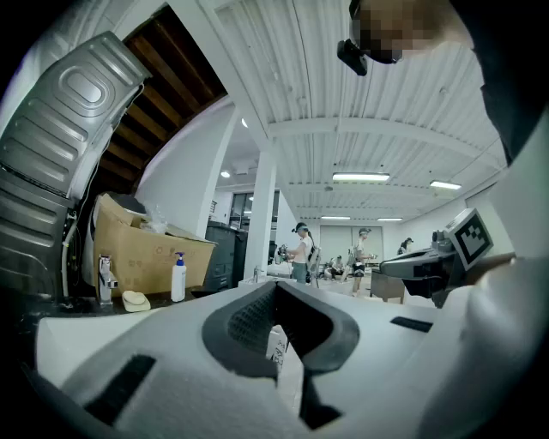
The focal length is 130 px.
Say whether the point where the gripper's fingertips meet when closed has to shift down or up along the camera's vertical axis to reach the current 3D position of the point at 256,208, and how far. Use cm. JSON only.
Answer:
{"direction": "up", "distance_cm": 18.5}

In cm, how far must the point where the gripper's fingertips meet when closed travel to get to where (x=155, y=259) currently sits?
58.5

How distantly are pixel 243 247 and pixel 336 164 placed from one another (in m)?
2.473

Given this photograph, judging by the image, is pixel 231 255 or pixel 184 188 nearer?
pixel 184 188

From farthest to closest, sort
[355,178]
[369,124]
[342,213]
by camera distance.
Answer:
[342,213]
[355,178]
[369,124]

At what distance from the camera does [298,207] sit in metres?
4.763

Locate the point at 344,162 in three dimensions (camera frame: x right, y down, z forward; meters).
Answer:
(1.471, -1.167, 2.384)

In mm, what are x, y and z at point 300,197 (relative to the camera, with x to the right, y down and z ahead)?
(884, -683, 4187)

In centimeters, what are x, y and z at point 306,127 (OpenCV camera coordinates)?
(47.2, -131.3, 161.0)

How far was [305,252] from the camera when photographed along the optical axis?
1.930 m

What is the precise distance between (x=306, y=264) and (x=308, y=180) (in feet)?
7.297

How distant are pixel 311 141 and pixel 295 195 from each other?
2.138 meters

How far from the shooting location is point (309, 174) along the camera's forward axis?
3005 mm

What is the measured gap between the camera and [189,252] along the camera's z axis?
571 mm

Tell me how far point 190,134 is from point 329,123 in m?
1.952

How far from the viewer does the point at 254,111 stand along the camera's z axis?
1.322m

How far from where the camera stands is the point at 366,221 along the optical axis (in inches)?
163.98

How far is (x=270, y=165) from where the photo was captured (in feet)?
6.327

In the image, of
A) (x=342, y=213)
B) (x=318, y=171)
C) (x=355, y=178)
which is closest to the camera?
(x=355, y=178)

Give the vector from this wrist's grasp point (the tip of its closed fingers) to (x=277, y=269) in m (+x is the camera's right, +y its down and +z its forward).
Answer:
(0.054, 0.829, 2.014)

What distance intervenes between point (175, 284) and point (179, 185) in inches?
41.98

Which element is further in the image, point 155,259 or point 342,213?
point 342,213

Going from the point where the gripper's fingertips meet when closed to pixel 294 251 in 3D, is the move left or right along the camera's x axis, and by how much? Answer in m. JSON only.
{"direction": "right", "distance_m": 0.320}

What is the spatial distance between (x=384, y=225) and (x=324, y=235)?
7.706ft

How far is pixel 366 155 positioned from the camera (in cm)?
206.0

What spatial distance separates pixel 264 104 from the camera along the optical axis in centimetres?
144.0
